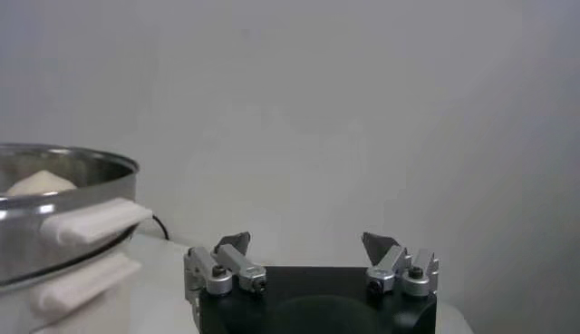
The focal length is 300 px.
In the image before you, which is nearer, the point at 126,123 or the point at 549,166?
the point at 549,166

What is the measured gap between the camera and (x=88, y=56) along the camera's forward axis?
66.2cm

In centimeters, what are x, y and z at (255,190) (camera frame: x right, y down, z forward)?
(-8.0, 4.5, 61.8)

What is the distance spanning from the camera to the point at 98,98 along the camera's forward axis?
2.197ft

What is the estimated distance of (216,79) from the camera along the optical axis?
0.604m

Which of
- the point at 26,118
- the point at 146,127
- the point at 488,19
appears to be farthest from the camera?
the point at 26,118

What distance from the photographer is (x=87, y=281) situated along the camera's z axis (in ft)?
0.900

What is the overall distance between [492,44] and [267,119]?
41.0 cm

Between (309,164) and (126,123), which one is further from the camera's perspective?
(126,123)

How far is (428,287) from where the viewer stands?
0.487ft

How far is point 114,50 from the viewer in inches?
25.45

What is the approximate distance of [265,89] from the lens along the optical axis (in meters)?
0.585

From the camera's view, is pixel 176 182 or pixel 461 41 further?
pixel 176 182

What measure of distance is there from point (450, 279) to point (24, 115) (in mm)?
1029

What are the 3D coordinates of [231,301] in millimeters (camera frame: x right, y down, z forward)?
(-28, 61, 135)

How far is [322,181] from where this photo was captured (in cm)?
58.6

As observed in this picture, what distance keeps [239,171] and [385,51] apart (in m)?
0.362

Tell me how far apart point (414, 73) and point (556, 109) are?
0.233 m

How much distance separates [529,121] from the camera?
494 mm

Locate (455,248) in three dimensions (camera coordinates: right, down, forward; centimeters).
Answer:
(30.5, 15.0, 55.5)

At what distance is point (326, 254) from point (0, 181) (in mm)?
546

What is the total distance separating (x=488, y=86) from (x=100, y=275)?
0.611m

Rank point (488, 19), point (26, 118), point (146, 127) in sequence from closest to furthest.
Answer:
point (488, 19) < point (146, 127) < point (26, 118)
